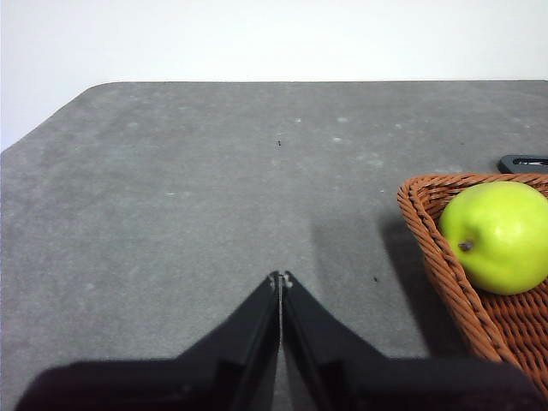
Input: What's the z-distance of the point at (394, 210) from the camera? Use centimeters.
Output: 37.8 cm
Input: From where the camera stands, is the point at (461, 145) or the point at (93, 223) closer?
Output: the point at (93, 223)
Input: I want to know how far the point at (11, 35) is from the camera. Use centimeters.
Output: 66.1 cm
